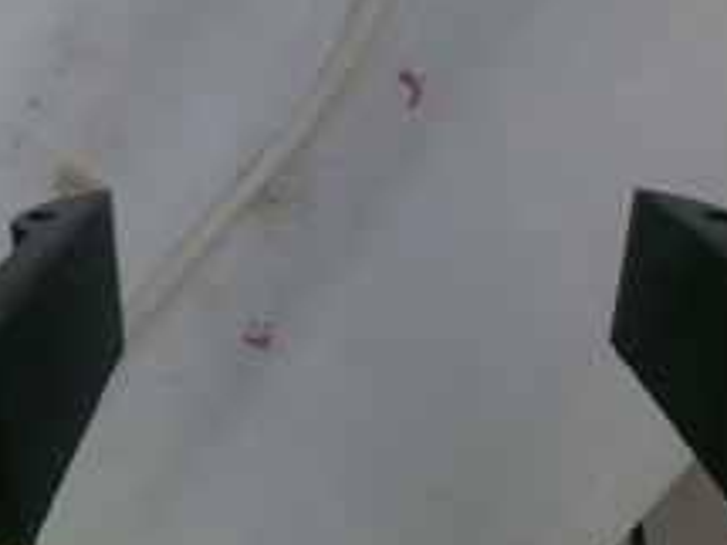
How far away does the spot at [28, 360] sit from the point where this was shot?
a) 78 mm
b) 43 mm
a
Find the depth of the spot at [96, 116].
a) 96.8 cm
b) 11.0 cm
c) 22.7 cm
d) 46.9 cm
c
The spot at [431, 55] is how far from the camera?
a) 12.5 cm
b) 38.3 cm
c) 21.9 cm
c
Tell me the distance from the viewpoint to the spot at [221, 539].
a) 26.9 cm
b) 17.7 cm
a
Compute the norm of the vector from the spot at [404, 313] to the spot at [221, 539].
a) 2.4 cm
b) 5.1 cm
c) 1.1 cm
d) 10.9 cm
d
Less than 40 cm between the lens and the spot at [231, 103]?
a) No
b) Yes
b
